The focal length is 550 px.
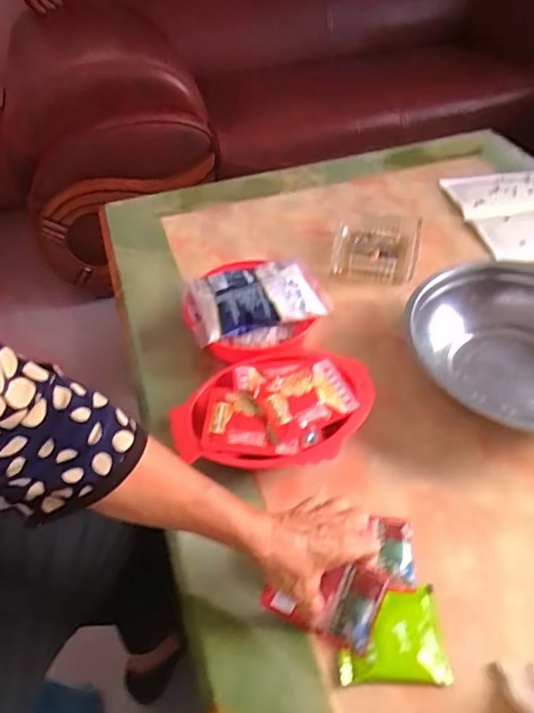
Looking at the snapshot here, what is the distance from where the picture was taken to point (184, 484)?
1.279 ft

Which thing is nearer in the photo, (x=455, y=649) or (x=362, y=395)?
(x=455, y=649)

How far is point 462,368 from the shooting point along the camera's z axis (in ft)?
2.215

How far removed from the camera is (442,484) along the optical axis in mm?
568

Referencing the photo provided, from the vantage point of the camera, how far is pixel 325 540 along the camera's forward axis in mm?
442

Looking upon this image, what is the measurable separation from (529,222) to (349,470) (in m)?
0.556

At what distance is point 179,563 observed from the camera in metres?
0.508

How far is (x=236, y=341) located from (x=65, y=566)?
31.5 centimetres

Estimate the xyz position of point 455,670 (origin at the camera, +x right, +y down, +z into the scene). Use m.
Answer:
(0.154, 0.257, 0.454)

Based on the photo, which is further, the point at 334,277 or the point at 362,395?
the point at 334,277

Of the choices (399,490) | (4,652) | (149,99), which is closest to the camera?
(4,652)

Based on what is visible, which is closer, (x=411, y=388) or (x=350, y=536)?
(x=350, y=536)

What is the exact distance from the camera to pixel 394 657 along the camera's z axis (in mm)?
449

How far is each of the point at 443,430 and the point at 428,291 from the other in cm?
17.9

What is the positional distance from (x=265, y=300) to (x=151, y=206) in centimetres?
45.3

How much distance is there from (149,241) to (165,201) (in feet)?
0.510

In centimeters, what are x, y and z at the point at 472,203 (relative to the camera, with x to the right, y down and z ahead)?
(34.4, -25.8, 93.1)

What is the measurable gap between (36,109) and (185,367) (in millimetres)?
1264

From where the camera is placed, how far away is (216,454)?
545 millimetres

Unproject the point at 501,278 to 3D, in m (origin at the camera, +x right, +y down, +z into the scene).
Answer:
(0.304, -0.102, 0.721)

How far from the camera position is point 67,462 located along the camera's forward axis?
34.0cm

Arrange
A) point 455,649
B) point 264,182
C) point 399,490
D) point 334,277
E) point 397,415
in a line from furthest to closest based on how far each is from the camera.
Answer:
1. point 264,182
2. point 334,277
3. point 397,415
4. point 399,490
5. point 455,649

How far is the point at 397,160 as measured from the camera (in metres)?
1.057
